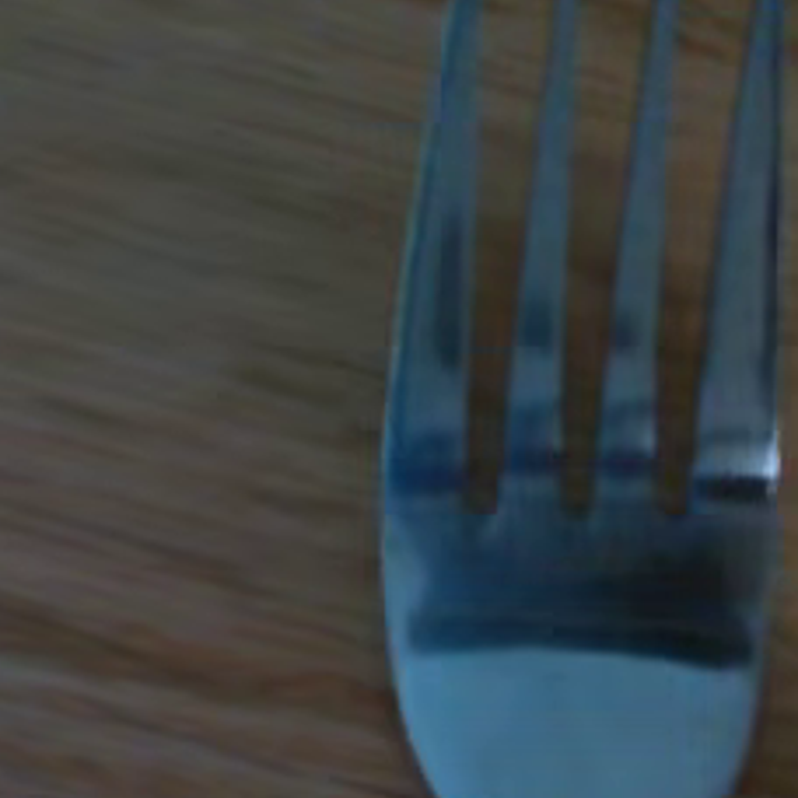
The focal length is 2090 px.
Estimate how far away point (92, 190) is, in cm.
16.0
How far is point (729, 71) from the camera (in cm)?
16.0
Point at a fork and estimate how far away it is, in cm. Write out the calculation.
Position in the image: (572, 649)
Edges: (383, 536), (775, 550)
Size in the image = √((775 - 383)² + (550 - 536)²) = 392 px
Real size ≈ 2.8 cm
Depth = focal length · real size / size in the image = 2090 · 2.8 / 392 = 14.9 cm
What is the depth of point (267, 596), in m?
0.155
